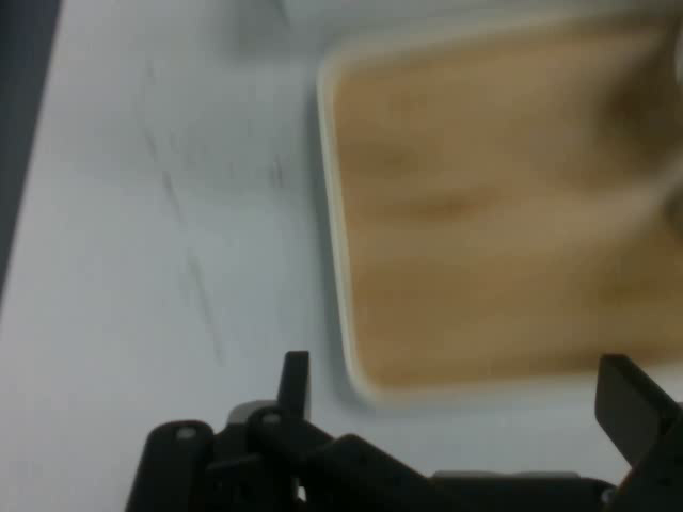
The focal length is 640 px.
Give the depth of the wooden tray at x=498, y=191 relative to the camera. 0.353 m.
